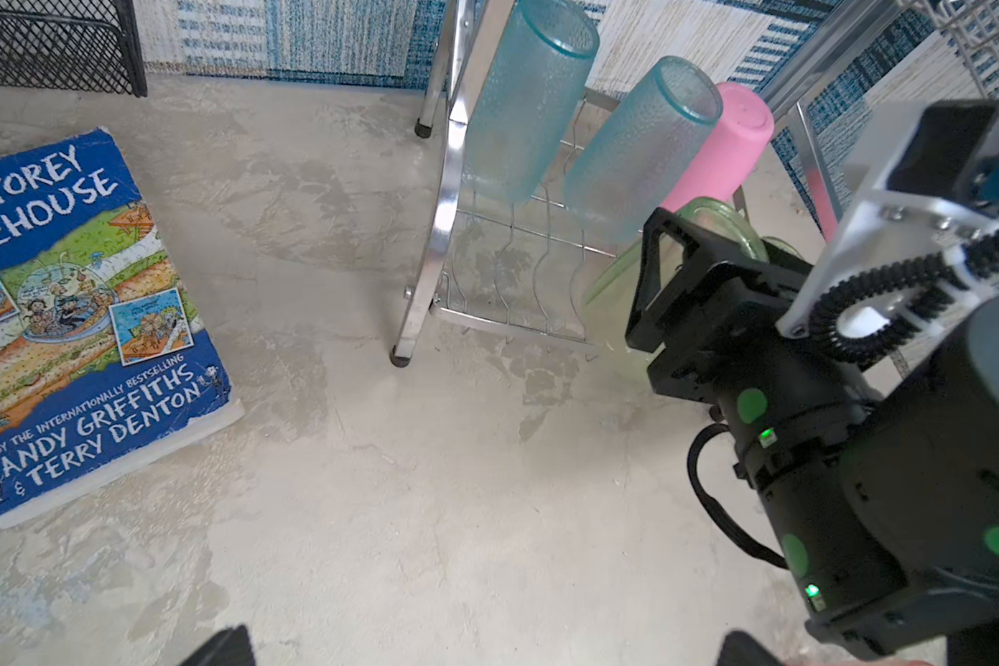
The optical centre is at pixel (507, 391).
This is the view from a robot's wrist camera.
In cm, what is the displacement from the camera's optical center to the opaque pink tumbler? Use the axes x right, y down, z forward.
(19.5, -16.9, 37.4)
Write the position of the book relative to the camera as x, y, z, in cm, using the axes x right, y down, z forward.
(-23.7, -1.8, 27.3)
